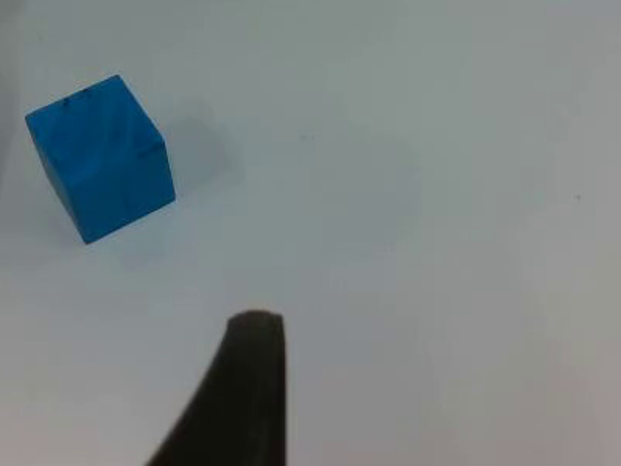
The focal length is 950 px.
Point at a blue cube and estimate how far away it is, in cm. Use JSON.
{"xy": [103, 159], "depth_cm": 42.3}
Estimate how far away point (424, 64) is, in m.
0.52
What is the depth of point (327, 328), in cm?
42.1
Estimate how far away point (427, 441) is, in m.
0.39
